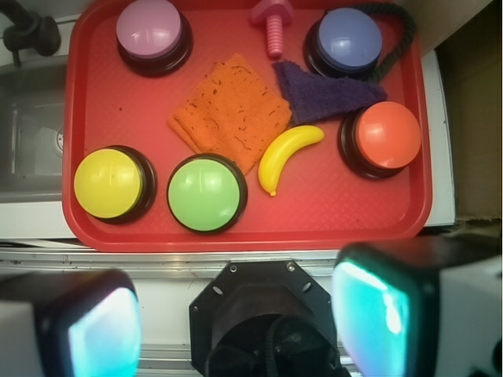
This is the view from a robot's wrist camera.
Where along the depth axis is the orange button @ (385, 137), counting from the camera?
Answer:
258mm, roughly.
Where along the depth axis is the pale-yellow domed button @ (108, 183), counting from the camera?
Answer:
254mm, roughly.
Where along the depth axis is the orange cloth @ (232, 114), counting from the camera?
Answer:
277mm, roughly.
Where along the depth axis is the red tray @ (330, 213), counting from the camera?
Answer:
289mm, roughly.
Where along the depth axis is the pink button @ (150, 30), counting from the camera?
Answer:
266mm, roughly.
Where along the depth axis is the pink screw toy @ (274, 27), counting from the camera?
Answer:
283mm, roughly.
